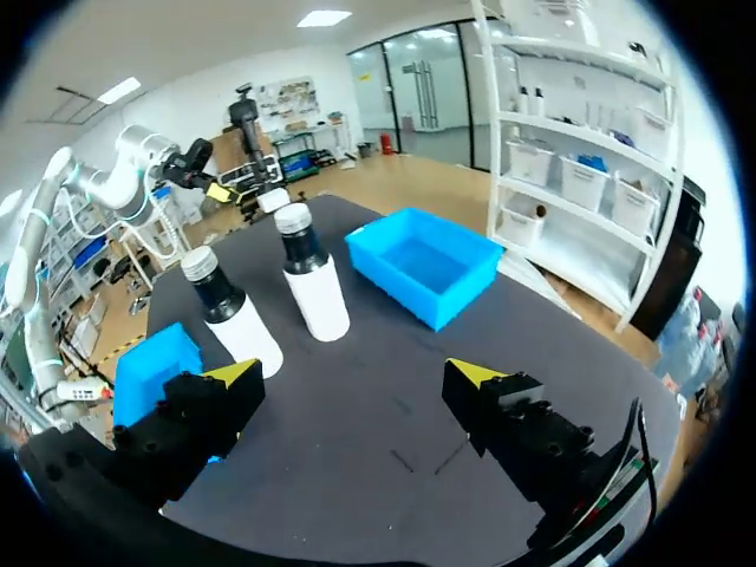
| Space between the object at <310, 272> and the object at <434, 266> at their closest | 7.4 centimetres |
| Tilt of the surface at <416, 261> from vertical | 88° |
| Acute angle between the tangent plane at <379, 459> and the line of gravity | 90° |
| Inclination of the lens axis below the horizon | 41° |
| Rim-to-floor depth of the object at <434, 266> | 6.7 centimetres |
